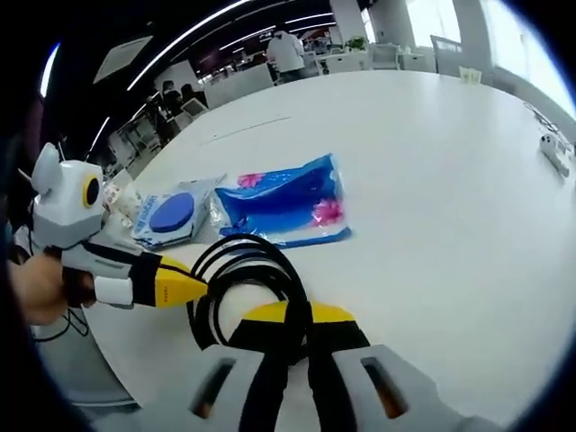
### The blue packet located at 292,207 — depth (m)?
Estimated at 0.189 m.

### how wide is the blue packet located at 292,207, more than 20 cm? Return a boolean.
False

